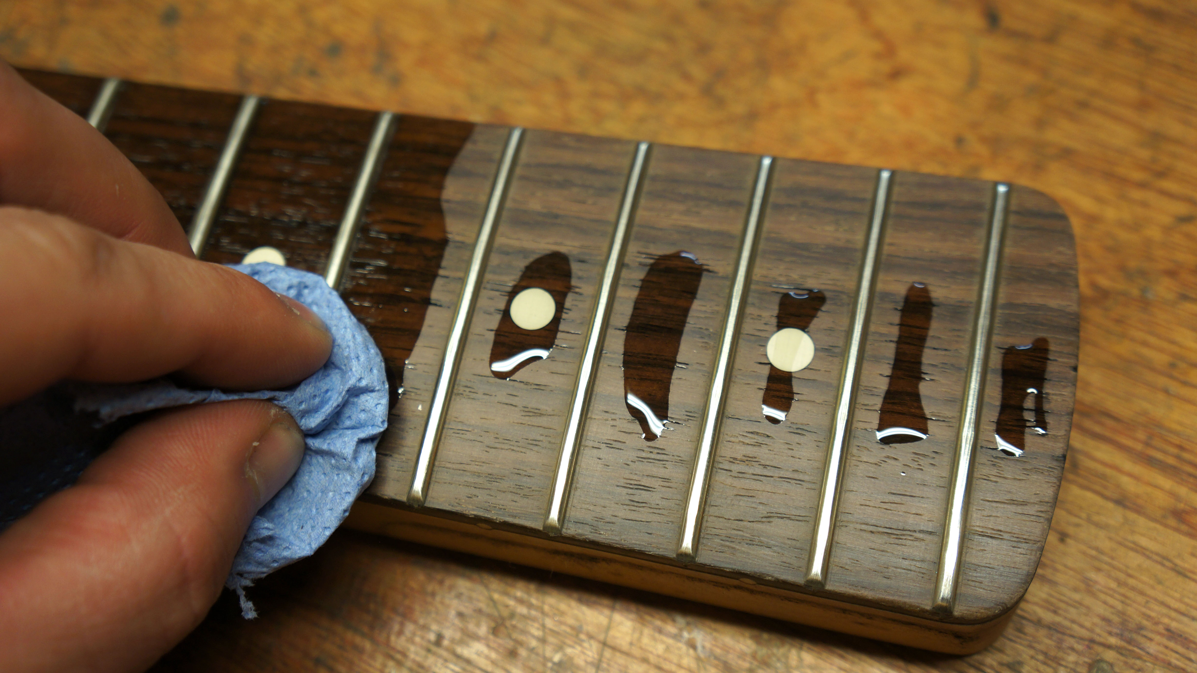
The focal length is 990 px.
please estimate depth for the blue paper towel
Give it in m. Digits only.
0.127

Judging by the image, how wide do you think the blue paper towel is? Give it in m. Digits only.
0.045

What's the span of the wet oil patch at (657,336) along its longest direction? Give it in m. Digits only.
0.027

